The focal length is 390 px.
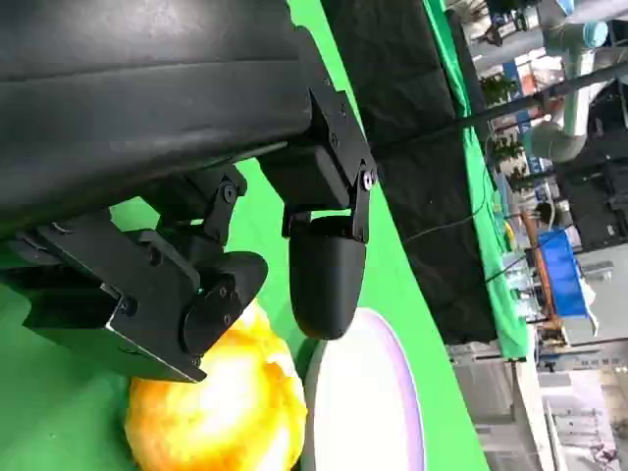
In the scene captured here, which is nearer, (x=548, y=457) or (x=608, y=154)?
(x=548, y=457)

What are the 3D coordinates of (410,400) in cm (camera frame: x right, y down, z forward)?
(9.0, 16.2, 37.8)

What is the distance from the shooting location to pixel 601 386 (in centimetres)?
538.3

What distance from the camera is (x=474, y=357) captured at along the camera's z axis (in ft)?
3.613

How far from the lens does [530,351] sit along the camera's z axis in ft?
3.859

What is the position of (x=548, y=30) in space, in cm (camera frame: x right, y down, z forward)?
(79.4, -71.9, 132.6)

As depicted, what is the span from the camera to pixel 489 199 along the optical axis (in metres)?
1.013

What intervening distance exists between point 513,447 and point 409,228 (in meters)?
0.855

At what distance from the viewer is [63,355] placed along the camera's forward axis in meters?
0.144

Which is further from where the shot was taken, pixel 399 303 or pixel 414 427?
pixel 399 303

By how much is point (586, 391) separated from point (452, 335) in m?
5.866

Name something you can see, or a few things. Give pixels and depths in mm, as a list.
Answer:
- bread (225,412): 139 mm
- plate (368,402): 340 mm

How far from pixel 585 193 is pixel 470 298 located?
64.17 inches

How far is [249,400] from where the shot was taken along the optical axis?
0.145m

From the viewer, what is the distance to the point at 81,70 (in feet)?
0.170

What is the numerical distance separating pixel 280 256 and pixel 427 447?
32.2 cm

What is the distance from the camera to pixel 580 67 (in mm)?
1326

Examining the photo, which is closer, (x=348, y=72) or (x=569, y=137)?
(x=348, y=72)
